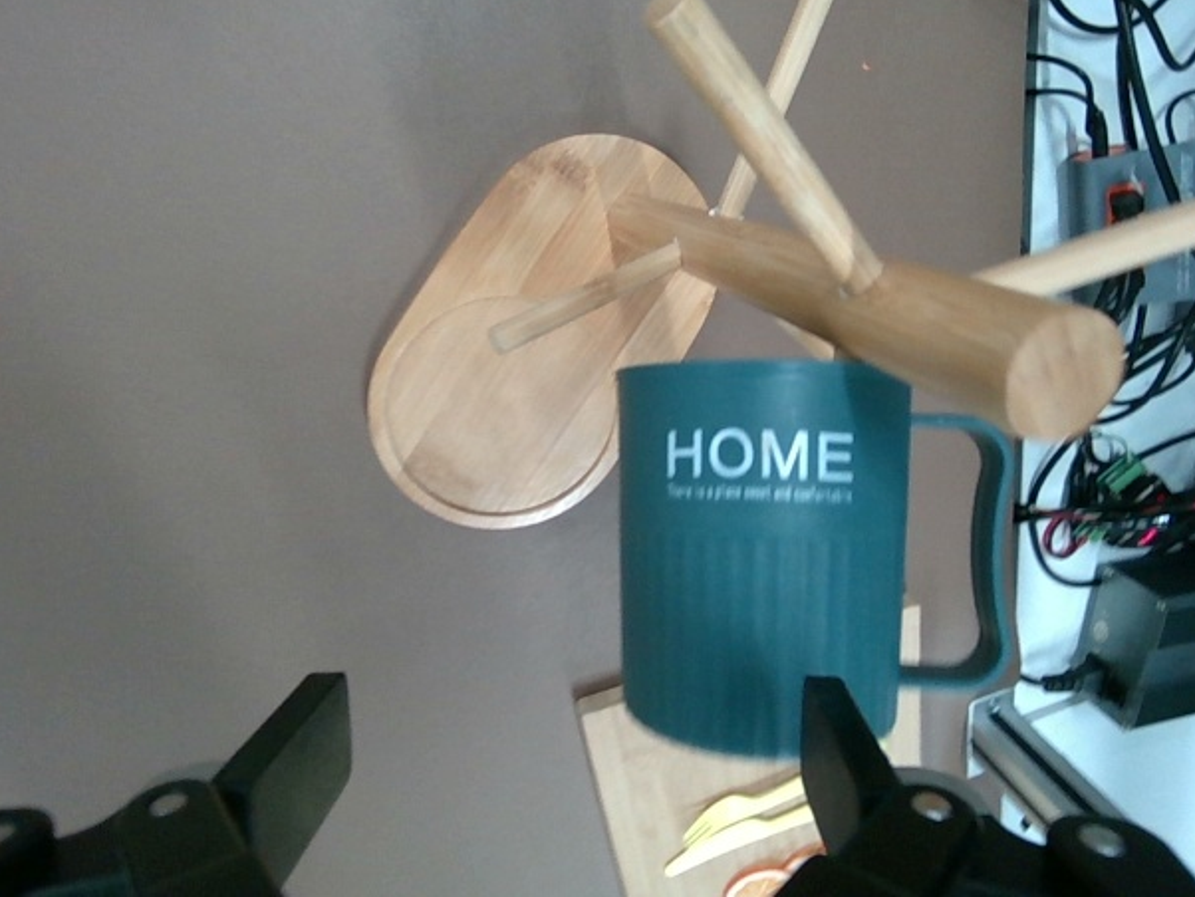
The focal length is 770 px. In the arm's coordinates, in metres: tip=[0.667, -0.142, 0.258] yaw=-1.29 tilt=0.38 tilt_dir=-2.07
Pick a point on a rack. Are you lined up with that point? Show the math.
Rack: pixel (499, 384)
Spot straight below the gripper: (467, 389)
Offset right in the image: about 0.016 m
Offset up in the image: about 0.002 m
Image right, in the arm's axes = (cos(yaw), sin(yaw)) = (cos(-1.29), sin(-1.29)) = (0.277, -0.961)
Image up, in the arm's axes = (-sin(yaw), cos(yaw)) = (0.961, 0.277)
Move = offset right * image right + offset up * image up = 0.016 * (0.277, -0.961) + 0.002 * (0.961, 0.277) = (0.006, -0.015) m
Goal = tip + move = (0.667, -0.142) + (0.006, -0.015) = (0.673, -0.157) m
Length of the move = sqrt(0.006^2 + (-0.015)^2) = 0.016 m
Lined up (within 0.02 m)? 0.016 < 0.02, so yes
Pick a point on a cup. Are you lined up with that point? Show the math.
Cup: pixel (765, 580)
Spot straight below the gripper: (467, 389)
Offset right in the image: about 0.049 m
Offset up in the image: about 0.018 m, ignoring height (the point only appears below the landing spot because of the viewpoint)
Image right, in the arm's axes = (cos(yaw), sin(yaw)) = (cos(-1.29), sin(-1.29)) = (0.277, -0.961)
Image up, in the arm's axes = (-sin(yaw), cos(yaw)) = (0.961, 0.277)
Move = offset right * image right + offset up * image up = 0.049 * (0.277, -0.961) + 0.018 * (0.961, 0.277) = (0.031, -0.042) m
Goal = tip + move = (0.667, -0.142) + (0.031, -0.042) = (0.698, -0.184) m
Length of the move = sqrt(0.031^2 + (-0.042)^2) = 0.052 m
Lined up (within 0.02 m)? 0.052 >= 0.02, so no
